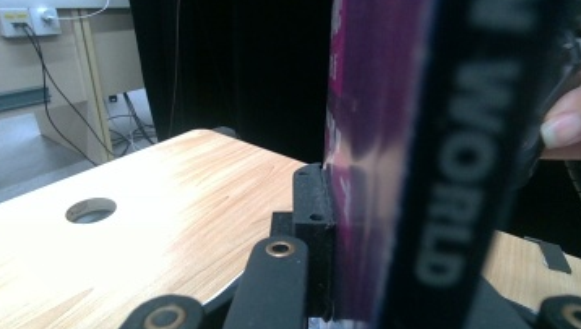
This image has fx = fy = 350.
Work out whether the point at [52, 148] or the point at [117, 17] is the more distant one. The point at [52, 148]
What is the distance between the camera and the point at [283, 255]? Roughly 0.07 m
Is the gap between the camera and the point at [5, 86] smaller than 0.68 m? Nope
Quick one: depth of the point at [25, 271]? Roughly 0.31 m
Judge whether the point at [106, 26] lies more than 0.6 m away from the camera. Yep
